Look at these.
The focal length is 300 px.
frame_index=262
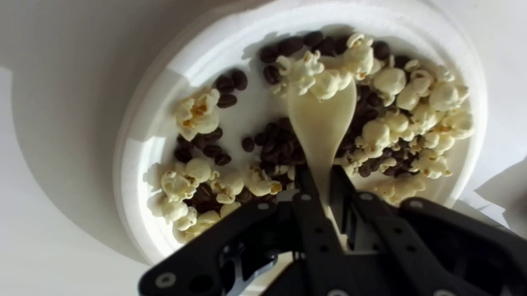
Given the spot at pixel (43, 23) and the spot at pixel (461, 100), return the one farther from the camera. spot at pixel (461, 100)
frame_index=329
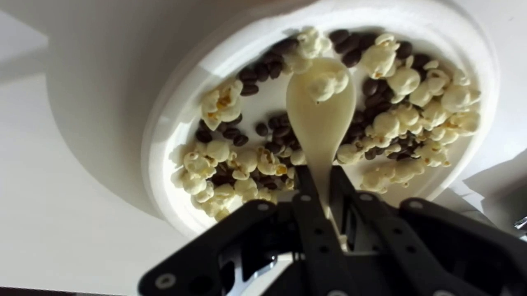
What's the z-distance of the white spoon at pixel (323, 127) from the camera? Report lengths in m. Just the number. 0.158
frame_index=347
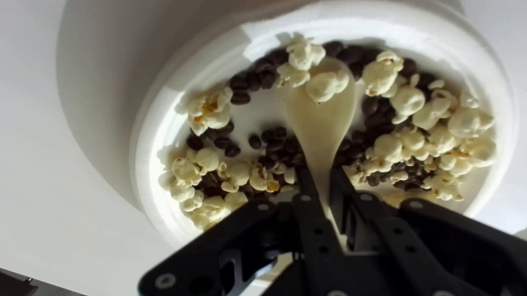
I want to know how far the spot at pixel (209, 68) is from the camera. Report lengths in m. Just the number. 0.144
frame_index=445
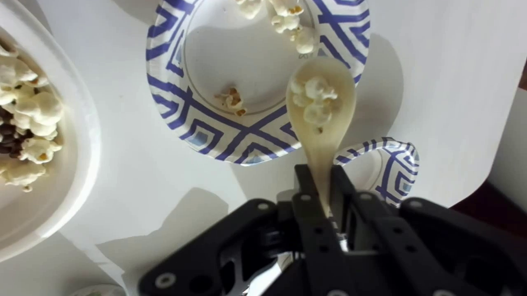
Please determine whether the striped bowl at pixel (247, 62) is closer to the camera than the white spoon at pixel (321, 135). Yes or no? no
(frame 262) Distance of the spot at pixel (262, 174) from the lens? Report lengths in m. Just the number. 0.177
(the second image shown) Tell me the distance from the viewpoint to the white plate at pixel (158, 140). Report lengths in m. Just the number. 0.161
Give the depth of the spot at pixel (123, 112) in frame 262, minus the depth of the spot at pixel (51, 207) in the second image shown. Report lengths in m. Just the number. -0.049
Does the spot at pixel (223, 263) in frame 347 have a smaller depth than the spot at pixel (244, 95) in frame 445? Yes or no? yes
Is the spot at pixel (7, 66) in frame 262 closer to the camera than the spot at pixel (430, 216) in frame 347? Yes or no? no
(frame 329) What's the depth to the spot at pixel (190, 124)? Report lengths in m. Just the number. 0.166
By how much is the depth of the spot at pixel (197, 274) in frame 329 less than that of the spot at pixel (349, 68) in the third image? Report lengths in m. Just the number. 0.066
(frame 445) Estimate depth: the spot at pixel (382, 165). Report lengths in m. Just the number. 0.346
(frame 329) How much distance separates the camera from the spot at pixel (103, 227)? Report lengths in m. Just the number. 0.225
